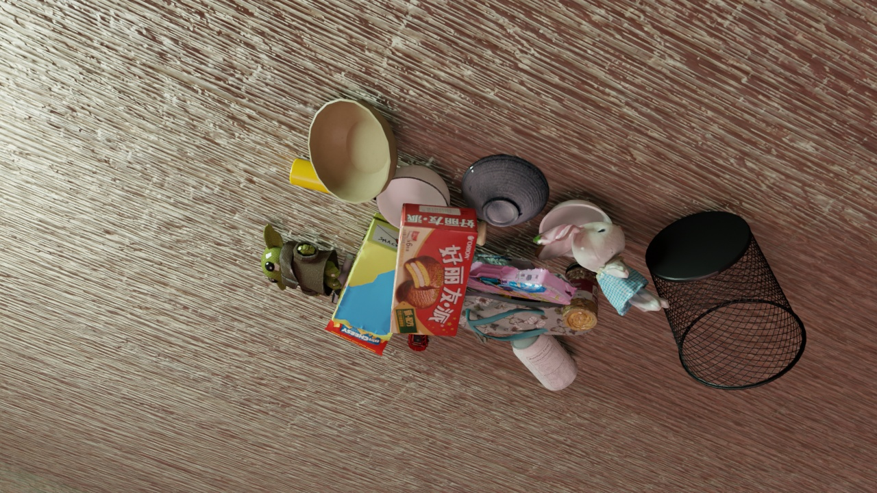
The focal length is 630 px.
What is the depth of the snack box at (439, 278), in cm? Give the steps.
Edges: (441, 206), (428, 335)
Physical size ≈ 20.4 cm
Size in pixels = sqrt((441 - 428)^2 + (335 - 206)^2) = 130 px
Depth = focal length * physical size / size in pixels = 630 * 20.4 / 130 = 98.9 cm
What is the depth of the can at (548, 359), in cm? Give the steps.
Edges: (521, 339), (566, 387)
Physical size ≈ 12.4 cm
Size in pixels = sqrt((566 - 521)^2 + (387 - 339)^2) = 66 px
Depth = focal length * physical size / size in pixels = 630 * 12.4 / 66 = 118.4 cm
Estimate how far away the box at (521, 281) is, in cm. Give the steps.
Edges: (469, 270), (575, 288)
Physical size ≈ 17.3 cm
Size in pixels = sqrt((575 - 469)^2 + (288 - 270)^2) = 108 px
Depth = focal length * physical size / size in pixels = 630 * 17.3 / 108 = 100.9 cm
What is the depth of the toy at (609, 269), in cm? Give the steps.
Edges: (555, 227), (668, 307)
Physical size ≈ 19.9 cm
Size in pixels = sqrt((668 - 555)^2 + (307 - 227)^2) = 138 px
Depth = focal length * physical size / size in pixels = 630 * 19.9 / 138 = 90.8 cm
